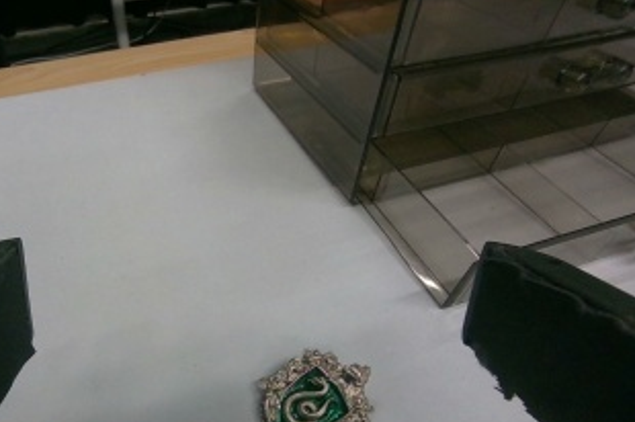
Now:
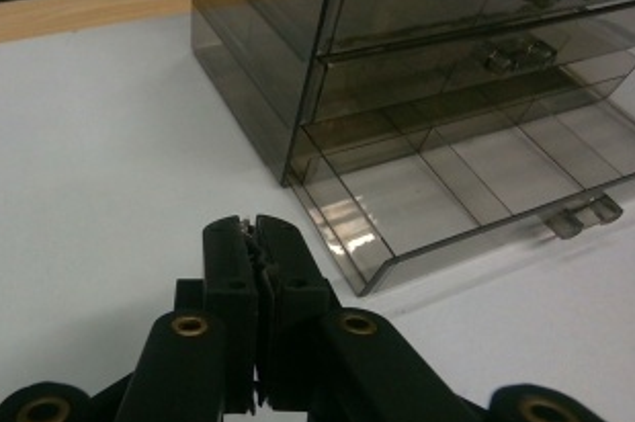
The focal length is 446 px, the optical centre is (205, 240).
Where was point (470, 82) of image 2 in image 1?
[540, 100]
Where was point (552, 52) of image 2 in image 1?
[628, 66]
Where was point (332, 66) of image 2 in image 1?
[404, 79]
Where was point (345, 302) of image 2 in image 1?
[429, 313]
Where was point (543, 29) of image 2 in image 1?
[617, 44]
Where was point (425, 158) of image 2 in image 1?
[497, 177]
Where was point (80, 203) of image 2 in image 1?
[154, 219]
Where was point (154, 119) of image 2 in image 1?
[221, 146]
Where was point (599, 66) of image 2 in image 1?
out of view
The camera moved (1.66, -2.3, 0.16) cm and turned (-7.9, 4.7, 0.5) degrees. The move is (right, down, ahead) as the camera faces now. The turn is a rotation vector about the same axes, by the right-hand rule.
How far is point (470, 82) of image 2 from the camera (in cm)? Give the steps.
Match in image 1: (540, 100)
Lens distortion: small
Without the rotation = (540, 100) rotated by (7.9, -4.7, -0.5) degrees = (500, 36)
Disparity in y = 36 − 82 = -46 px
Pixels from centre = 36 − 240 = -204 px
Depth = (focal length × move down − pixels from centre × move ahead) / disparity = (446 × (-2.3) − (-204) × 0.16) / (-46) = (-1025.8 − (-32.64)) / (-46) = -993.16 / (-46) = 21.6 cm
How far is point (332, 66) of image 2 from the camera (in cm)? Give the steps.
Match in image 1: (404, 79)
Lens distortion: small
Without the rotation = (404, 79) rotated by (7.9, -4.7, -0.5) degrees = (370, 11)
Disparity in y = 11 − 66 = -55 px
Pixels from centre = 11 − 240 = -229 px
Depth = (focal length × move down − pixels from centre × move ahead) / disparity = (446 × (-2.3) − (-229) × 0.16) / (-55) = (-1025.8 − (-36.64)) / (-55) = -989.16 / (-55) = 18.0 cm
